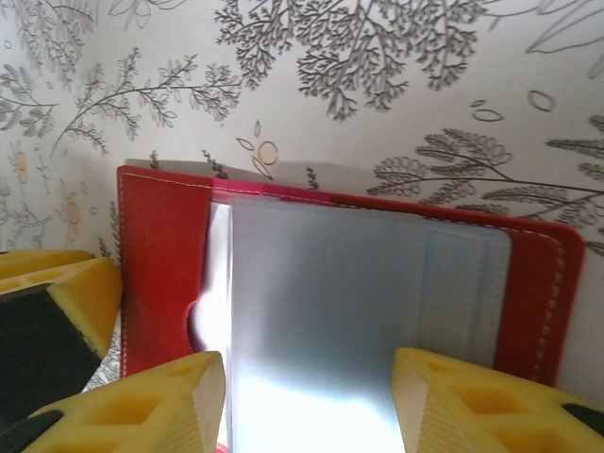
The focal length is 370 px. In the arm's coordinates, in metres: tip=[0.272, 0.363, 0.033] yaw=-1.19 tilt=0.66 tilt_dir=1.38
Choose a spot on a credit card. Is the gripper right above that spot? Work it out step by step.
Credit card: at (311, 303)
Spot straight below the gripper: (335, 347)
Gap right in the image ~ -0.007 m
Gap up in the image ~ 0.012 m
Image right, in the arm's axes = (cos(yaw), sin(yaw)) = (cos(-1.19), sin(-1.19)) = (0.372, -0.928)
Image up, in the arm's axes = (-sin(yaw), cos(yaw)) = (0.928, 0.372)
Move = gap right * image right + gap up * image up = -0.007 * (0.372, -0.928) + 0.012 * (0.928, 0.372) = (0.009, 0.011) m
New position = tip + move = (0.272, 0.363) + (0.009, 0.011) = (0.281, 0.374) m
Length of the move = sqrt(0.009**2 + 0.011**2) = 0.014 m
Lined up (within 0.02 m)? 0.014 < 0.02, so yes
